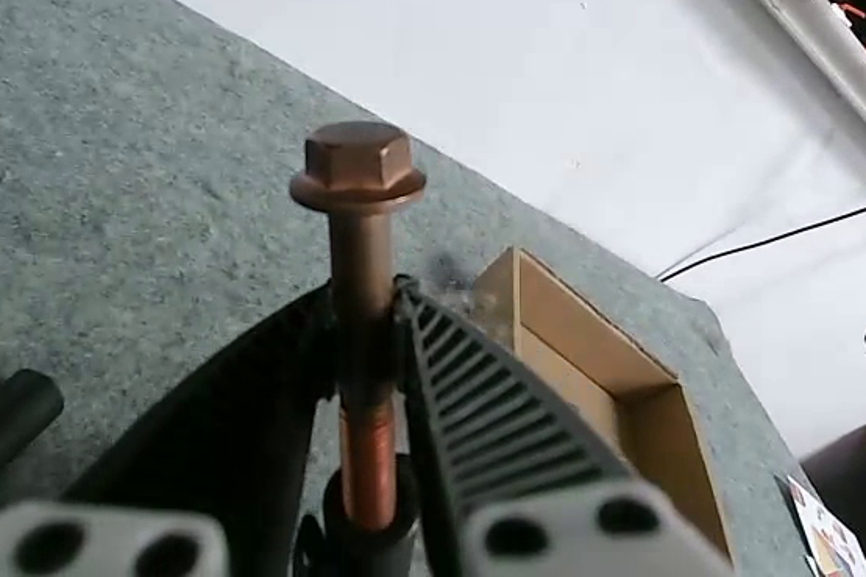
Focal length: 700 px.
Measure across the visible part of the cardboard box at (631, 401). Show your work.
True size ≈ 16.2 cm
Edges: (489, 268), (709, 474)
Size in pixels = √((709 − 489)² + (474 − 268)²) = 301 px
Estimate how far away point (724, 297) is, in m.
0.756
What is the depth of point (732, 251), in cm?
70.5
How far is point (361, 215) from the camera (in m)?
0.097
